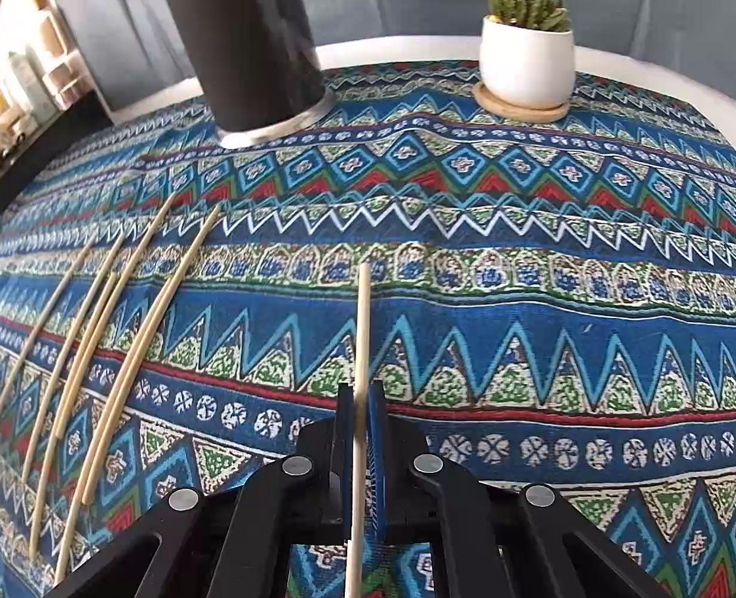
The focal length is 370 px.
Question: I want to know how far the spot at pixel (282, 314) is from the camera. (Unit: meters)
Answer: Around 0.166 meters.

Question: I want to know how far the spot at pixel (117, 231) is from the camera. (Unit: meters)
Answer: Around 0.240 meters.

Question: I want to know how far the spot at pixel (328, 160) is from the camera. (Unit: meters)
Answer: Around 0.237 meters.

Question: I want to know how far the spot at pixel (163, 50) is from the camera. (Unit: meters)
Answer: Around 0.437 meters.

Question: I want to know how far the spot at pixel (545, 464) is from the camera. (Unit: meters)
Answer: Around 0.109 meters.

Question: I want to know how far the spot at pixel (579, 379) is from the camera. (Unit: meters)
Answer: Around 0.125 meters.

